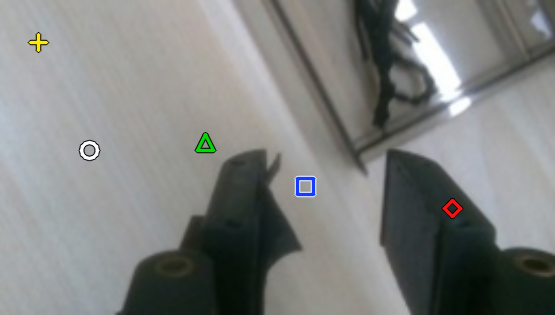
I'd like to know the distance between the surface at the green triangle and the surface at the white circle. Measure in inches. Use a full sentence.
The estimated distance from the surface at the white circle to the surface at the green triangle is 1.5 inches.

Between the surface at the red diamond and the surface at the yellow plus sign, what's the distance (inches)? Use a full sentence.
The vector from the surface at the red diamond to the surface at the yellow plus sign has a length of 5.6 inches.

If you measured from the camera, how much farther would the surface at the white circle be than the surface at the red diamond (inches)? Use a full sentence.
Measured from the camera, the surface at the white circle sits behind the surface at the red diamond by 3.4 inches.

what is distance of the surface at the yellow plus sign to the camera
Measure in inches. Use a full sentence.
The surface at the yellow plus sign is at a depth of 6.2 inches.

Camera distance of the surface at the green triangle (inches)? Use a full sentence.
From where the picture was taken, the surface at the green triangle is about 6.3 inches away.

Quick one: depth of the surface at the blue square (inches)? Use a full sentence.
From the viewpoint of this photo, the surface at the blue square is 6.3 inches away.

